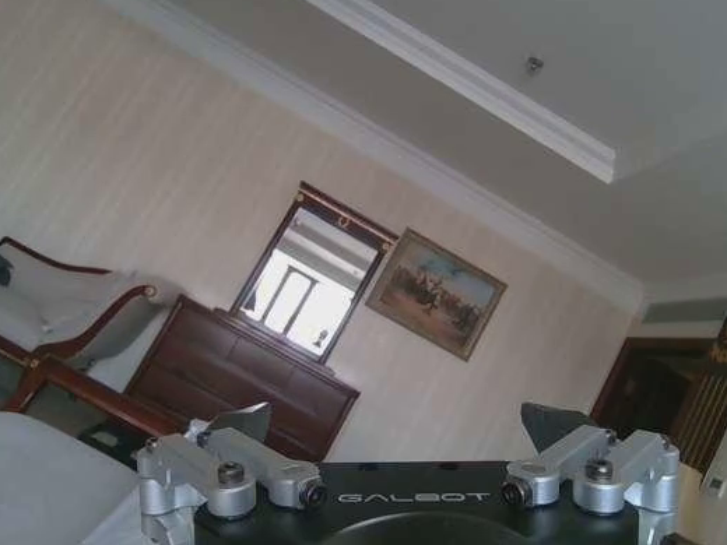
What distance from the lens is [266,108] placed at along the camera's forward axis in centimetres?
373.6

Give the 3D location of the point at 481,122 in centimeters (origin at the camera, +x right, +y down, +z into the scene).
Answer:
(64.7, -82.0, 303.7)

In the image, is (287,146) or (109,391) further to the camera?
(287,146)

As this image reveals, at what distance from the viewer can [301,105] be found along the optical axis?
3744 millimetres

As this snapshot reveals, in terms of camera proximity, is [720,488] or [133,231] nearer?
[720,488]

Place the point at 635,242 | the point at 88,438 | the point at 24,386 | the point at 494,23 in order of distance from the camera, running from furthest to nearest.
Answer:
1. the point at 635,242
2. the point at 88,438
3. the point at 494,23
4. the point at 24,386

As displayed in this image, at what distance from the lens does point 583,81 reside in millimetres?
2519

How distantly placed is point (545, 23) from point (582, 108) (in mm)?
548

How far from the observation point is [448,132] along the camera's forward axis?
3325 millimetres

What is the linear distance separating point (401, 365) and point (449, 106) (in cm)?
166.0

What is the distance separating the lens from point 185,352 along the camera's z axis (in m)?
3.043

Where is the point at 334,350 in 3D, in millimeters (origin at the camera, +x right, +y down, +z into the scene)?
(-186, 510, 3611)

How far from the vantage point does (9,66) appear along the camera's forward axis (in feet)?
11.574

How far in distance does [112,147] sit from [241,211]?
90.9 centimetres

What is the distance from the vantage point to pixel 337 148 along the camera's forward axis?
377.2cm

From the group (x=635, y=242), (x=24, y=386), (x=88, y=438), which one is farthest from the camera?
(x=635, y=242)

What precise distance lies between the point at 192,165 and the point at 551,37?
7.584 feet

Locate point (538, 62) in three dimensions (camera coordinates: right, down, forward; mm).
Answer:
(804, -963, 2543)

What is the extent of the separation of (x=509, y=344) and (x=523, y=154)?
1333mm

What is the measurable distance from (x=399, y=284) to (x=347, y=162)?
0.895 metres

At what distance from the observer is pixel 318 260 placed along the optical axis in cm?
363.1

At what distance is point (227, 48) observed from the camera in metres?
3.645

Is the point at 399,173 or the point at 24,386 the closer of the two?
the point at 24,386
